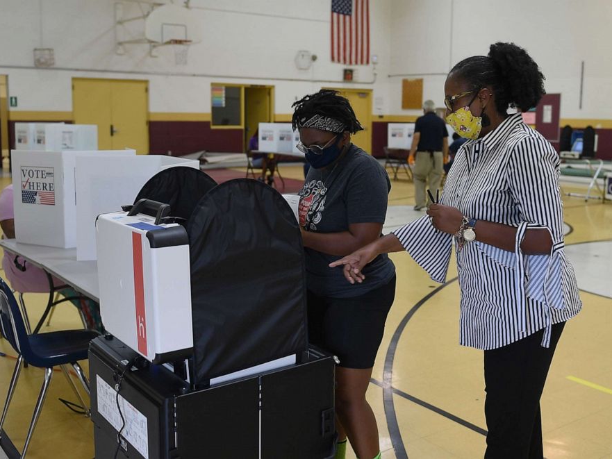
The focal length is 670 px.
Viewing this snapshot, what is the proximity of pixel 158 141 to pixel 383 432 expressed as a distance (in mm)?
14293

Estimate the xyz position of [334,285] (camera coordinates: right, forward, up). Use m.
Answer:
(0.09, 2.21, -0.18)

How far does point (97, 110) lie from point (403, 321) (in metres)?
12.5

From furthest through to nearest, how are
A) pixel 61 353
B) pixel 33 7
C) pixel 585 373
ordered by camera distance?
1. pixel 33 7
2. pixel 585 373
3. pixel 61 353

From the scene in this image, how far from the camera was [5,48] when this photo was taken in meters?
14.0

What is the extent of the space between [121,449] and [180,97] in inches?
603

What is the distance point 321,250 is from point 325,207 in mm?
147

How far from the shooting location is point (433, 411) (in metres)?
3.26

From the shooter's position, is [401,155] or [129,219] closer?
[129,219]

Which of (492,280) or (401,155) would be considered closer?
(492,280)

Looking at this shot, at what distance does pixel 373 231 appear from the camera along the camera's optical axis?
2.16 metres

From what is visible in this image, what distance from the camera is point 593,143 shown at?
13.2 metres

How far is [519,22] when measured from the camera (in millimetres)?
15613

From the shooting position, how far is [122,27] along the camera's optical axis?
603 inches

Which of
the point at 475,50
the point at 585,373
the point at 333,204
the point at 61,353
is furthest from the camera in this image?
the point at 475,50

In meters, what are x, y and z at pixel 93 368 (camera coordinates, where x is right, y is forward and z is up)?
(-0.64, 2.03, -0.42)

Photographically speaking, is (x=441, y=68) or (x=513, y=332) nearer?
(x=513, y=332)

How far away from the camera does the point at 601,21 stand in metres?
14.1

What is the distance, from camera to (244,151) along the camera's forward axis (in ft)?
59.4

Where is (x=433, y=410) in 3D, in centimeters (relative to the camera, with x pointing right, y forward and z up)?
(62, 327, -88)

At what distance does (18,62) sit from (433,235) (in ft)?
46.5

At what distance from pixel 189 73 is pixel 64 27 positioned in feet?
10.0

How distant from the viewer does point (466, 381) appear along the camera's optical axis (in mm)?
3646
